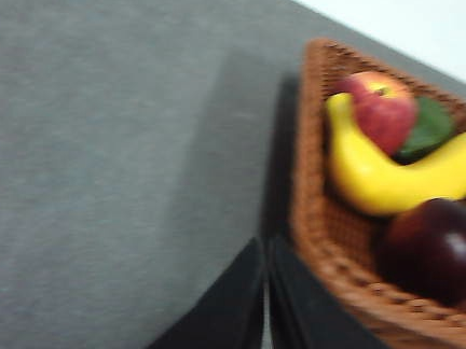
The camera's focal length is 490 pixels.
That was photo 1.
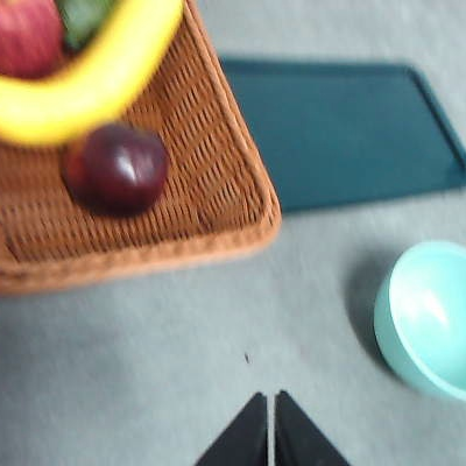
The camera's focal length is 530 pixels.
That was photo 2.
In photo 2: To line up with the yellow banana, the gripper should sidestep left.
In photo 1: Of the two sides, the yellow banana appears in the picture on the right.
